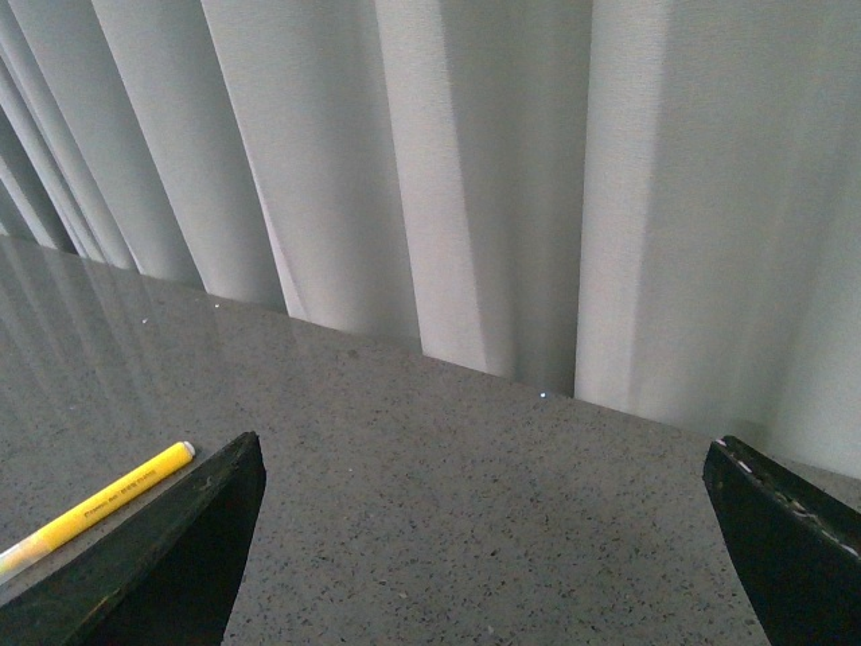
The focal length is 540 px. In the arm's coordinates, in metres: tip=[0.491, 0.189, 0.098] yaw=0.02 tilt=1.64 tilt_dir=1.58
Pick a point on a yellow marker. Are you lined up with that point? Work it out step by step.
Yellow marker: pixel (78, 518)
Where the gripper would land if it went straight down: below the image
Offset right in the image: about -0.250 m
Offset up in the image: about 0.167 m
Image right, in the arm's axes = (cos(yaw), sin(yaw)) = (cos(0.02), sin(0.02)) = (1.000, 0.020)
Image up, in the arm's axes = (-sin(yaw), cos(yaw)) = (-0.020, 1.000)
Move = offset right * image right + offset up * image up = -0.250 * (1.000, 0.020) + 0.167 * (-0.020, 1.000) = (-0.253, 0.162) m
Target = tip + move = (0.491, 0.189) + (-0.253, 0.162) = (0.238, 0.351) m
Distance to move = sqrt((-0.253)^2 + 0.162^2) = 0.300 m
Lined up (within 0.02 m)? 0.300 >= 0.02, so no
